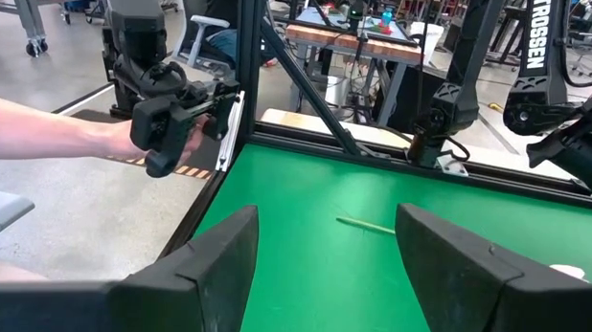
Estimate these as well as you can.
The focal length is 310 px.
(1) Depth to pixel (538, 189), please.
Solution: About 59.8 cm.
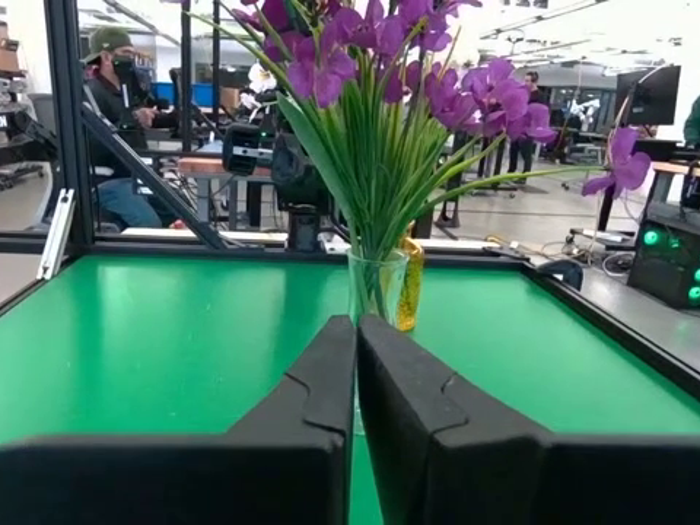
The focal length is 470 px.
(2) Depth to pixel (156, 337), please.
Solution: About 49.6 cm.
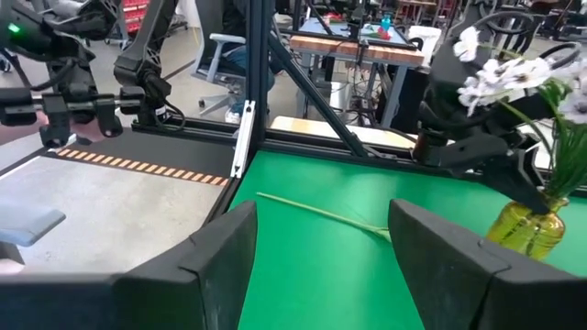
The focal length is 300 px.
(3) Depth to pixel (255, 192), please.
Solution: About 51.8 cm.
